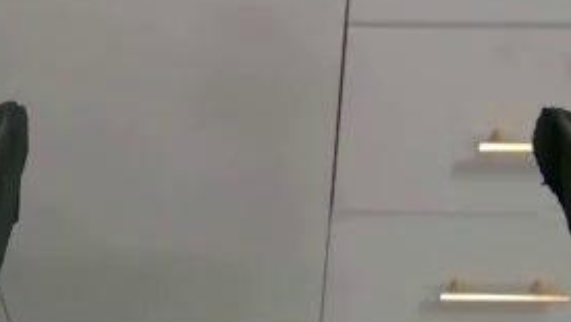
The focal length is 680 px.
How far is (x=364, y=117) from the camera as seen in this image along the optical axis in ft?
1.875

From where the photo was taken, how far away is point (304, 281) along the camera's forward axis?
698mm

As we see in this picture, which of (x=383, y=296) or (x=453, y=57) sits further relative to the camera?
(x=383, y=296)

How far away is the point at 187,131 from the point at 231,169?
5.5 cm

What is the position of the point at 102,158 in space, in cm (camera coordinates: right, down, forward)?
(-16.4, -0.2, 60.1)

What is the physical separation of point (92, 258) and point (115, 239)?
4.0 centimetres

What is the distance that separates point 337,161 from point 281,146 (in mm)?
51

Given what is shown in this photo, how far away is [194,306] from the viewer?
727 mm

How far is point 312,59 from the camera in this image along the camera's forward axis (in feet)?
1.765

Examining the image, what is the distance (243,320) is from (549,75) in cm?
39.6

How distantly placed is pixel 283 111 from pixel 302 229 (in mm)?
137

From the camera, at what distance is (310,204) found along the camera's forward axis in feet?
2.081

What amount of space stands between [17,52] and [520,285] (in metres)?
0.525

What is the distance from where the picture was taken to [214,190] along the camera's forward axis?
62.2 cm

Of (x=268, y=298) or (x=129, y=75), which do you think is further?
(x=268, y=298)

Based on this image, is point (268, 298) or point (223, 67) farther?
point (268, 298)

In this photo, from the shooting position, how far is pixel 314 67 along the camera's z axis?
21.39 inches

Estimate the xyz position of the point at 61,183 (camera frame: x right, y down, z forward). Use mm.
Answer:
(-208, 21, 619)

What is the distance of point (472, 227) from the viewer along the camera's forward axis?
0.652 metres

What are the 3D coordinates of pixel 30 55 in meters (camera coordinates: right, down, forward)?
(-0.206, -0.085, 0.534)

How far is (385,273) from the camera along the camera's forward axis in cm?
68.9
